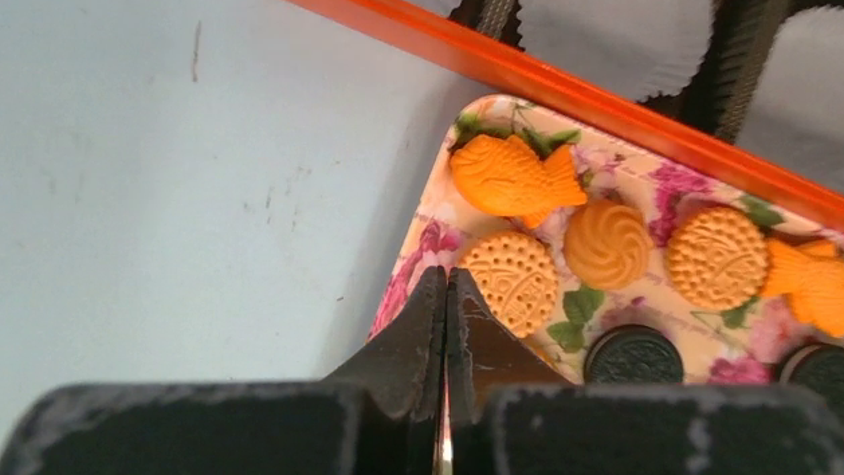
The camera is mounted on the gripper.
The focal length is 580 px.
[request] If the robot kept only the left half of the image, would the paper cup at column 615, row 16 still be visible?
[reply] No.
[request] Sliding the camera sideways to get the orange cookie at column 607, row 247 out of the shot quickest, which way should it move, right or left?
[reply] Left.
